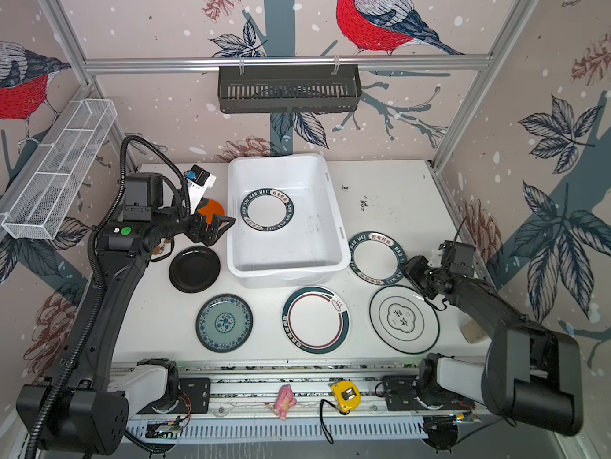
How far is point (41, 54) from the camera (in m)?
0.811
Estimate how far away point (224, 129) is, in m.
1.154
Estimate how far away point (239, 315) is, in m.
0.871
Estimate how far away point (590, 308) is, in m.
0.662
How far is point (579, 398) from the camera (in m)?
0.409
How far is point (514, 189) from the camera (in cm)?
84.1
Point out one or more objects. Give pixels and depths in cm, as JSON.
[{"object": "white plate black flower outline", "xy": [401, 316], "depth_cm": 86.3}, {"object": "white wire mesh shelf", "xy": [36, 210], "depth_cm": 71.2}, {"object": "aluminium horizontal frame bar", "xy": [405, 60], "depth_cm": 92.3}, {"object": "white plastic bin", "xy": [285, 230], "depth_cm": 104.0}, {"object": "green patterned plate", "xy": [224, 323], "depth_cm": 85.5}, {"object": "pink toy figure", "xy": [285, 400], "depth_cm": 71.8}]
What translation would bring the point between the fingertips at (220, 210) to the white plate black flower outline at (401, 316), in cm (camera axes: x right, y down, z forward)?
46.8, 29.3, 12.4
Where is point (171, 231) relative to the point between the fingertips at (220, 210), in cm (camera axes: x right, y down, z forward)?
-7.7, 3.4, -12.4
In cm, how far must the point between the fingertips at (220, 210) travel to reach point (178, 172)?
15.7
